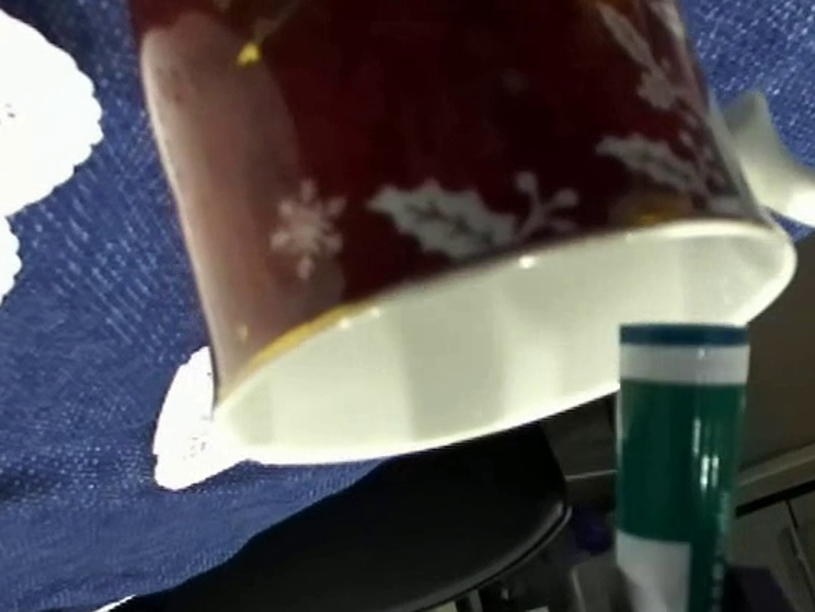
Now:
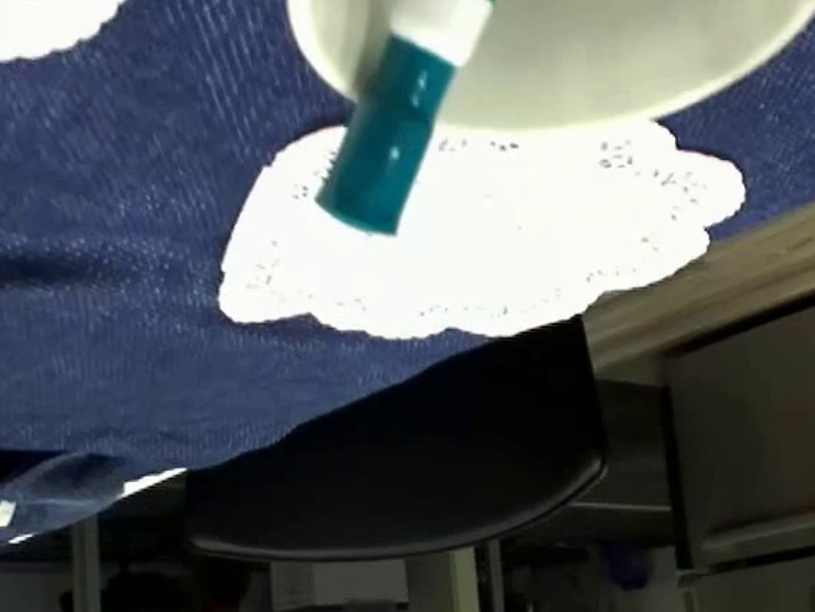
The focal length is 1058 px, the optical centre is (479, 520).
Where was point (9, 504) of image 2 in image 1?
out of view
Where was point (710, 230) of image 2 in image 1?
hidden
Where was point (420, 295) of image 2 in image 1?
hidden
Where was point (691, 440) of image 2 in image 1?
hidden
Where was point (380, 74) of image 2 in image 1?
moved
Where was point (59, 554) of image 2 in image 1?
out of view
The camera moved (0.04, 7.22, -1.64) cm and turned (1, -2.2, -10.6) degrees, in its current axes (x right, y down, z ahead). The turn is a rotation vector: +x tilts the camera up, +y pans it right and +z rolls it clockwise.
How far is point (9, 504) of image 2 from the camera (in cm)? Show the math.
In image 1: out of view, so can't triangulate
Estimated depth ≈ 82.1 cm
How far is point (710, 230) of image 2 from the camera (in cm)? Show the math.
In image 1: hidden, so can't triangulate
Estimated depth ≈ 53.1 cm
